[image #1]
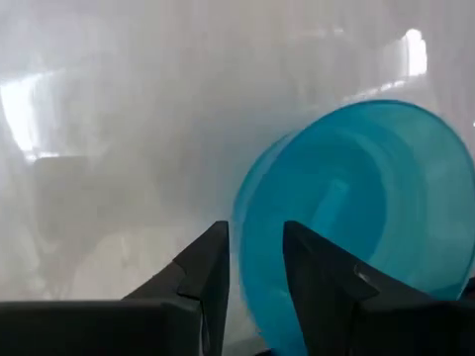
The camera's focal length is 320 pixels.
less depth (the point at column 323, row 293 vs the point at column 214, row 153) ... The point at column 323, row 293.
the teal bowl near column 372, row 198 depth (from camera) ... 0.15 m.
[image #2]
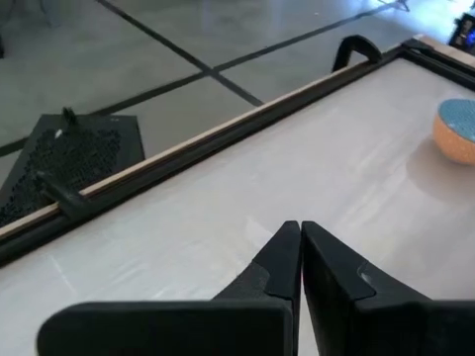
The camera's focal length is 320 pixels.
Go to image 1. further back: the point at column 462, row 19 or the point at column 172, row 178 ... The point at column 462, row 19.
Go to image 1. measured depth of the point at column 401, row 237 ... 0.15 m.
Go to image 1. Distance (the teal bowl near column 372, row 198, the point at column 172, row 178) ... 0.09 m.
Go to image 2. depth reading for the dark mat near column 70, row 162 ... 0.80 m.
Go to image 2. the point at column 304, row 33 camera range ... 2.92 m.
